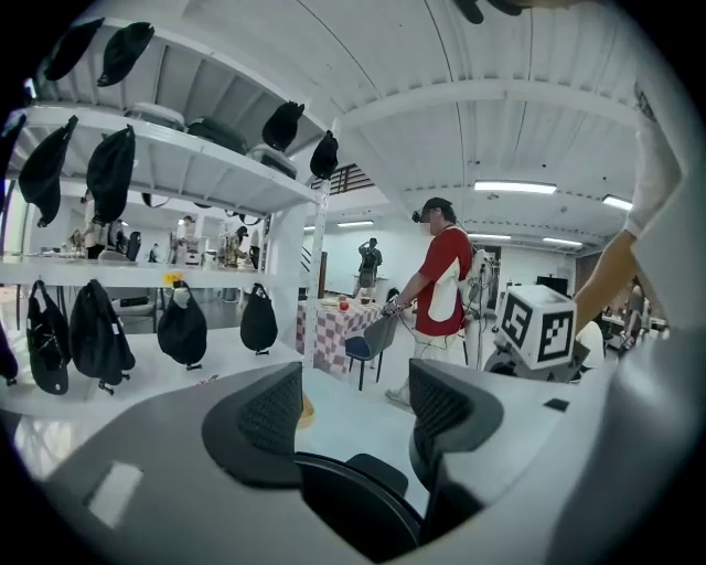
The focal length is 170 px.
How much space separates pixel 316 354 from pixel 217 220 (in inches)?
201.20

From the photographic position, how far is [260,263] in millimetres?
1134

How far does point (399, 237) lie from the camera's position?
14.309 feet

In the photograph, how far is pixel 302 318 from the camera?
4.425 ft

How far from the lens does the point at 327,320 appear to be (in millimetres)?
1209

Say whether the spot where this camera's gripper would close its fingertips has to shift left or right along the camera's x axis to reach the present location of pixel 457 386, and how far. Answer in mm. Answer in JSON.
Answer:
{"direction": "right", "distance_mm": 30}

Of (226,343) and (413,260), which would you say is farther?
(413,260)

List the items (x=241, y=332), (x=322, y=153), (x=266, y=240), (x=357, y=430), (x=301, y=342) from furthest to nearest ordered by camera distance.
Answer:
(x=301, y=342), (x=266, y=240), (x=322, y=153), (x=241, y=332), (x=357, y=430)

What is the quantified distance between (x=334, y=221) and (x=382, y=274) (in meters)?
2.33

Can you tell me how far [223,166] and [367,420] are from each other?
38.07 inches

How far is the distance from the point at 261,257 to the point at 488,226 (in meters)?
5.00

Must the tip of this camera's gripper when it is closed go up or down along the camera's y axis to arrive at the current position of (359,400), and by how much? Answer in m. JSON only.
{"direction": "down", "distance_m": 0.346}

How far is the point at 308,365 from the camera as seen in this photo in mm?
846

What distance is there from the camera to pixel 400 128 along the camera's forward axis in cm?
160.6

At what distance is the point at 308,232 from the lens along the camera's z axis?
5.46m

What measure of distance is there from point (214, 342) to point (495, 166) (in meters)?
3.63

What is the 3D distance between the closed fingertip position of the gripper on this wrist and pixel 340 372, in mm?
1143

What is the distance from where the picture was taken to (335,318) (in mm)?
1169

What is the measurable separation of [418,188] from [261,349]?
364.0 centimetres

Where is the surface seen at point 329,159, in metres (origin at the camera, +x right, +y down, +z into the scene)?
(-0.137, -0.614, 0.727)

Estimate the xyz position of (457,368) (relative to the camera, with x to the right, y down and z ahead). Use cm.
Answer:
(4.8, 4.1, 6.7)

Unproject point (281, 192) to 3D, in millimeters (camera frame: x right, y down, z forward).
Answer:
(-350, -415, 691)

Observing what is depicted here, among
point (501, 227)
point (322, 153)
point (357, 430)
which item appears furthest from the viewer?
point (501, 227)

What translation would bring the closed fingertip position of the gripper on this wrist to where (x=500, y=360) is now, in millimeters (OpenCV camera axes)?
(201, 62, 75)

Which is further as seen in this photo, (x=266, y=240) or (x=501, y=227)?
(x=501, y=227)

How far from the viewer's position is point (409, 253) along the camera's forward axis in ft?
13.89

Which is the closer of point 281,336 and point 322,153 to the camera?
point 322,153
